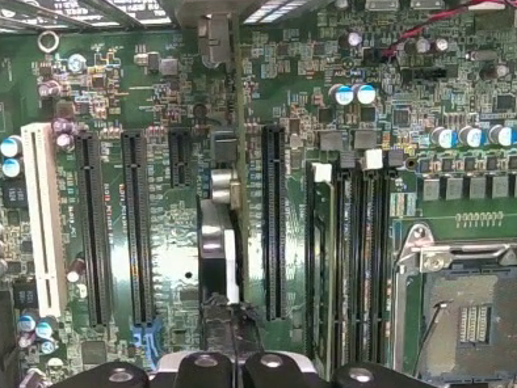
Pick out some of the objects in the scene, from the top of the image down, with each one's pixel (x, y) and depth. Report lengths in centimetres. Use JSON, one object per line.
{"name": "cylindrical capacitor", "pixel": [499, 135], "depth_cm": 22.1}
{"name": "black memory slot", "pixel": [273, 136], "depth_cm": 22.2}
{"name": "cylindrical capacitor", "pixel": [471, 136], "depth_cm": 22.1}
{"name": "cylindrical capacitor", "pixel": [445, 138], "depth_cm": 22.1}
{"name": "cylindrical capacitor", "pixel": [12, 146], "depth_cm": 22.1}
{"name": "black memory slot", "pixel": [134, 157], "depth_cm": 22.6}
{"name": "white PCI slot", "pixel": [40, 160], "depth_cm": 21.6}
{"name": "black expansion slot", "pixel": [91, 186], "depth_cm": 23.0}
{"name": "cylindrical capacitor", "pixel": [46, 328], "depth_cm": 24.0}

